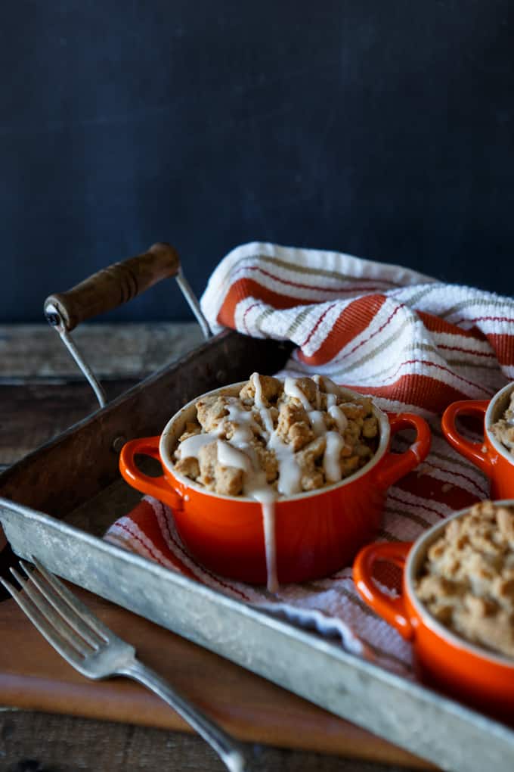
The orange ceramic ramekin near <295, 517> and the ramekin handle near <373, 589>: distance? No need to be exact.
57 mm
In this picture, how far from the camera is the metal tray handle near <114, 297>? No need to be exact.
677 mm
how far away is the surface at <78, 398> from the camera in this shot
No need to be exact.
861 mm
is the ramekin handle near <373, 589> closer than 300 mm to the camera
no
Distance between the surface at <78, 398> and the metal tray handle near <114, 297> please
No need to be exact.
200 mm
Depth reading at the orange ceramic ramekin near <295, 517>? No need to be exact.
533 mm
